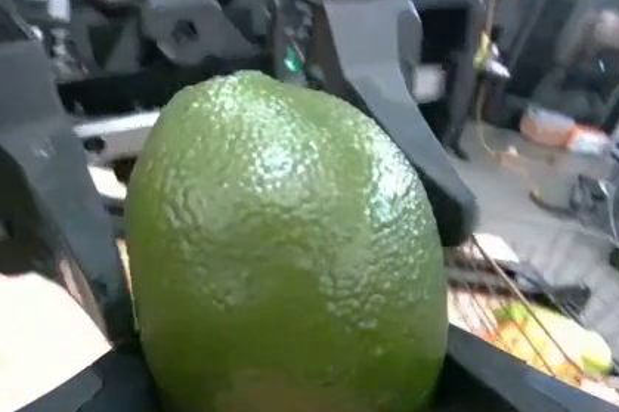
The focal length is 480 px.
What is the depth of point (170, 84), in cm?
14.1
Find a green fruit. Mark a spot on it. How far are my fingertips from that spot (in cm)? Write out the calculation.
Where the fingertips would meet: pixel (303, 329), depth ≈ 10.9 cm
Green fruit: pixel (287, 257), depth ≈ 6.3 cm
Ahead = object depth − fingertip depth = 6.3 − 10.9 = -4.6 cm
Right of the fingertips ≈ -0.7 cm
Down from the fingertips ≈ -1.7 cm
Distance = √(ahead² + right² + down²) = √((-4.6)² + (-0.7)² + (-1.7)²) = 5.0 cm
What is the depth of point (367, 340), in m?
0.065
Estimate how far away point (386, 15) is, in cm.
12.8
